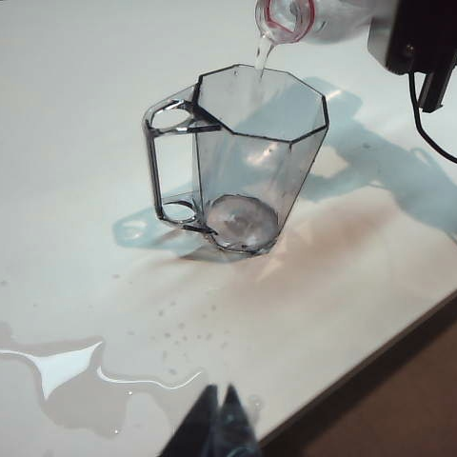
The end effector points straight at the bottle after shifting twenty-one millimetres right and sixty-two millimetres up.
Ignoring sideways offset, the bottle is ahead of the fingertips along the gripper's pointing direction by two hundred twenty-nine millimetres.
